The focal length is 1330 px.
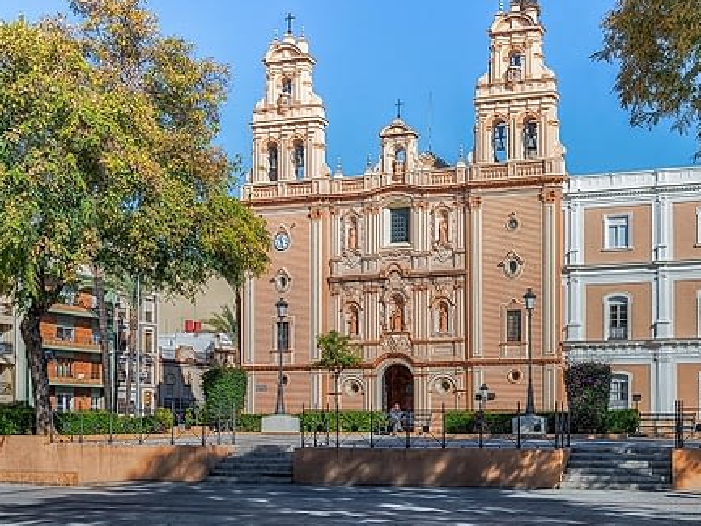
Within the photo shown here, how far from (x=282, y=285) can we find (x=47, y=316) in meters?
17.2

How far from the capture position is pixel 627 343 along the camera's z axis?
167ft

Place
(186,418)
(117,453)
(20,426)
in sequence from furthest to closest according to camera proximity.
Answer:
(186,418)
(20,426)
(117,453)

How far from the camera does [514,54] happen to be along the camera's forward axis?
5431cm

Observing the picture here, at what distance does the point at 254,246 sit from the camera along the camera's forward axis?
39257mm

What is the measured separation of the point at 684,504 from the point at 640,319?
31632mm

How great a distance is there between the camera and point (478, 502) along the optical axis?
820 inches

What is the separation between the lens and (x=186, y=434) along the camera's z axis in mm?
35619

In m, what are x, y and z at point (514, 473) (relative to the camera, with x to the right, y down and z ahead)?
(3.01, 3.88, 24.39)

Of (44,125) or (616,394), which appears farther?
(616,394)

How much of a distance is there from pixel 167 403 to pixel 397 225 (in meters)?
28.7

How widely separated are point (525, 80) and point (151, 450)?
98.6 ft

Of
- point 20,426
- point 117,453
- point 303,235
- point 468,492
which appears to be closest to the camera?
point 468,492

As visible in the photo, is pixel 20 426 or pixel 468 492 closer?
pixel 468 492

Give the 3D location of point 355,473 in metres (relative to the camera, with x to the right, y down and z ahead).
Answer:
(0.10, 4.10, 25.99)

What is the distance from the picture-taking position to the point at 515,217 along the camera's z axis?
174 feet

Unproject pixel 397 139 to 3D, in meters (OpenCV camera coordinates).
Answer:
(2.01, -5.26, 56.80)

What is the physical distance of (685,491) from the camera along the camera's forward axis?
22.6m

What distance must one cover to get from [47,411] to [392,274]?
86.2 feet

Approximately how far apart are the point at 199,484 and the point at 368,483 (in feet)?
11.2

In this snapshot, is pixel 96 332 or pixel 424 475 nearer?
pixel 424 475

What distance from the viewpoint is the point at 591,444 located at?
29.2 m

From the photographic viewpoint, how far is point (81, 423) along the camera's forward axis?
34.4 metres
